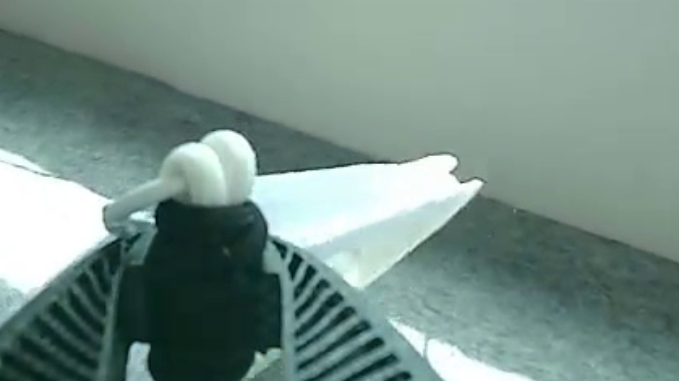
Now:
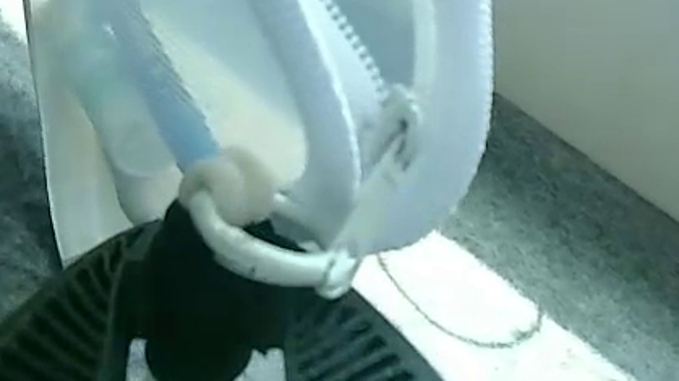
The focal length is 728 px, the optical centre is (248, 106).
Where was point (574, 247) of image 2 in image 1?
[646, 344]
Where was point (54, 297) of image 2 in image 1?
on the gripper
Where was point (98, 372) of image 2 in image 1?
on the gripper
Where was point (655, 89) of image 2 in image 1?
[667, 163]
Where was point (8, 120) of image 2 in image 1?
hidden
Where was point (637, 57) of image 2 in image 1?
[636, 137]
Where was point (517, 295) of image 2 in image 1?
out of view
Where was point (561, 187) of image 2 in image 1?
[613, 285]
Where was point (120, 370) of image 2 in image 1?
on the gripper
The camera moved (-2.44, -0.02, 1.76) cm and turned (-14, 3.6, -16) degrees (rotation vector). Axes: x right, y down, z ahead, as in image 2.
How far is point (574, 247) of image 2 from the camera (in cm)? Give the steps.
Same point in image 1: (646, 344)
Lens distortion: small
Without the rotation = (646, 344) rotated by (14, -3.6, 16) degrees = (517, 240)
Disparity in x = 517 - 574 = -57 px
Pixels from centre = 517 - 248 = 269 px
Depth = (focal length * move right - pixels from centre * move ahead) / disparity = (728 * (-2.44) - 269 * 1.76) / (-57) = (-1776.32 - 473.44) / (-57) = -2249.76 / (-57) = 39.5 cm
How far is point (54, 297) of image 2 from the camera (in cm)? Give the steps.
Same point in image 1: it moves with the camera, so can't triangulate
Depth ≈ 10.5 cm
